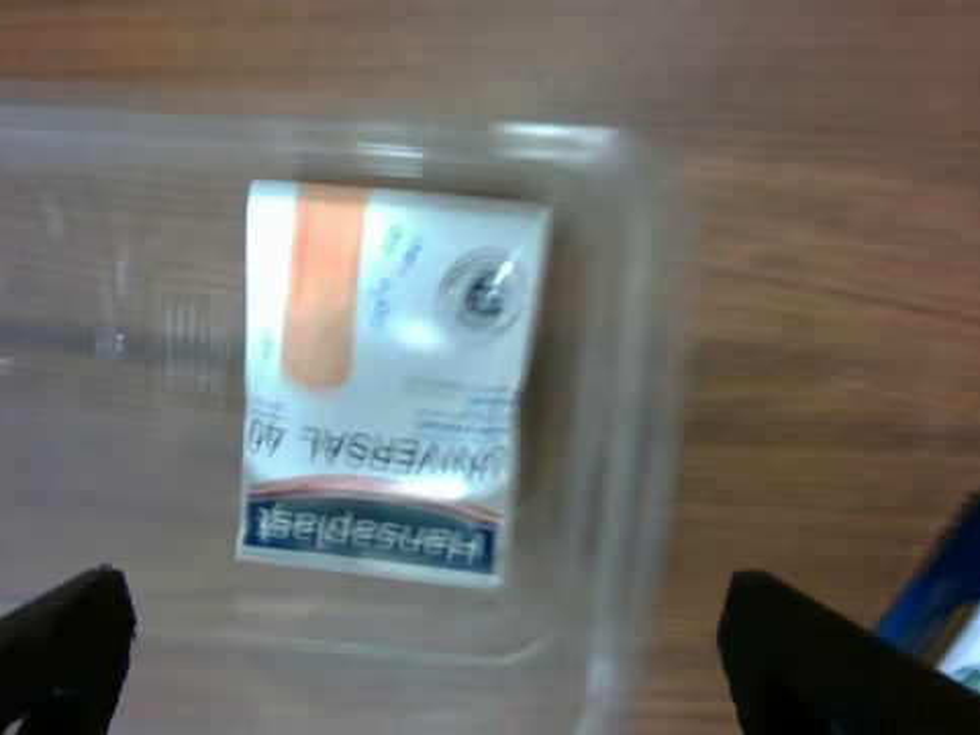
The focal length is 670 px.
Could you tell me how far to the left or right the container located at column 21, row 211 is from the fingers (cm)? Count right as positive.
-13.6

would 21 centimetres of forward travel leave the gripper short of the container located at column 21, row 211
(Y/N)
N

